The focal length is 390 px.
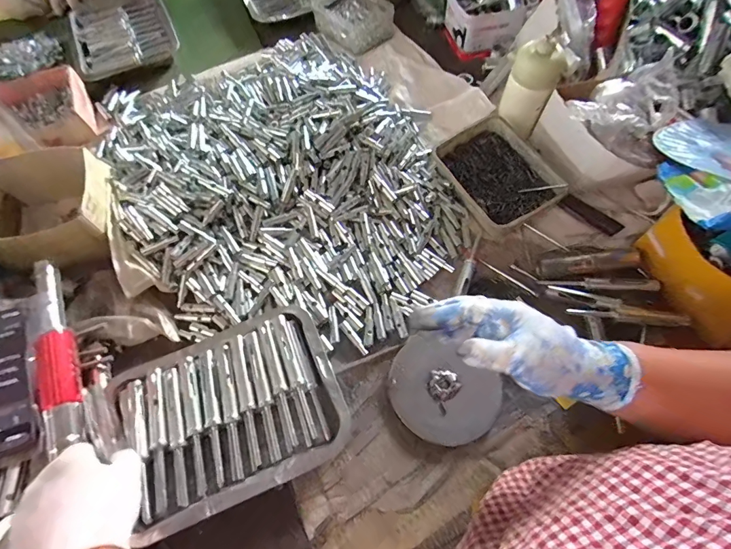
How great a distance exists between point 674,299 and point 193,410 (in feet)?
1.893

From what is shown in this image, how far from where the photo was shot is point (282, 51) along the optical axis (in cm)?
75.2

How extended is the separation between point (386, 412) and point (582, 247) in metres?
0.355

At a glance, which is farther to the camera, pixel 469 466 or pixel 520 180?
pixel 520 180

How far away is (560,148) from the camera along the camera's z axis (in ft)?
1.872

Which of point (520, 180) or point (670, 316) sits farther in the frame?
point (520, 180)

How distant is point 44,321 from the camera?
458 mm

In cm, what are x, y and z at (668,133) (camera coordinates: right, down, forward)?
(39.2, -18.2, 50.5)

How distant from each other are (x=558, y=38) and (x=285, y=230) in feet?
1.582

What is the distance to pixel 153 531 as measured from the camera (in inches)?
15.10

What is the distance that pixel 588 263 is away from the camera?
50.6 centimetres

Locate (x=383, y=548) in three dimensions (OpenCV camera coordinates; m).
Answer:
(0.018, 0.268, 0.382)

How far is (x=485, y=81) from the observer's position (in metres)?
0.696

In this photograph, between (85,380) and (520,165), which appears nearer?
(85,380)

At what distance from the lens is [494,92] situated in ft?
2.180

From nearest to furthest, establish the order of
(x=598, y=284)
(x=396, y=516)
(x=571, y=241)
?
(x=396, y=516) < (x=598, y=284) < (x=571, y=241)

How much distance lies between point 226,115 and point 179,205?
0.184 m

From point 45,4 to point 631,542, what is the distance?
1255mm

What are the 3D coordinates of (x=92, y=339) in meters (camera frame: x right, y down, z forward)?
(-0.346, 0.082, 0.495)

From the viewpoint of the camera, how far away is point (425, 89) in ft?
2.224

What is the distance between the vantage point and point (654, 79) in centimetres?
54.7

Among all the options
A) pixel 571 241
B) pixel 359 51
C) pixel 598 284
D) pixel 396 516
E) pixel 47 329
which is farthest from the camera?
pixel 359 51

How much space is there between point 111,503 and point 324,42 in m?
0.808
